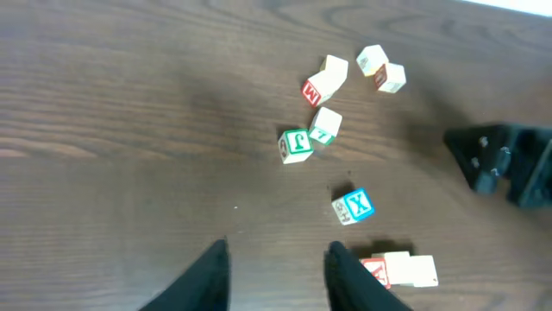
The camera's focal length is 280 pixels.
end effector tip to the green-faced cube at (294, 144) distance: 0.230 m
